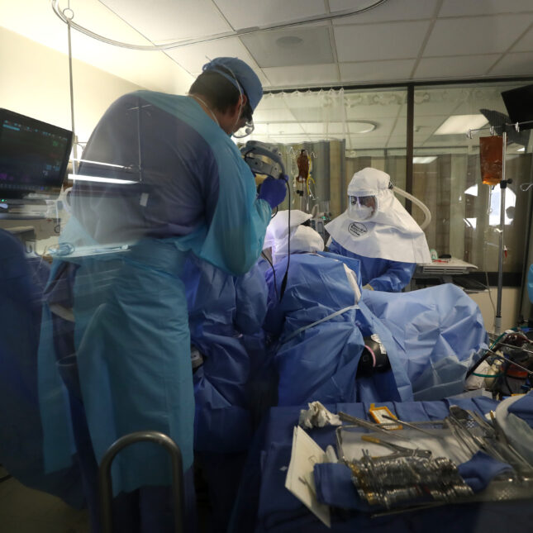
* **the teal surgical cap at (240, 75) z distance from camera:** 1.676 meters
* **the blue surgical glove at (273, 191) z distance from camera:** 1.802 meters
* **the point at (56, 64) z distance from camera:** 1.367 meters
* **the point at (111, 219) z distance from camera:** 1.389 meters
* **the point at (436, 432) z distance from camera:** 1.363 meters
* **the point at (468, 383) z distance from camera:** 1.930 meters
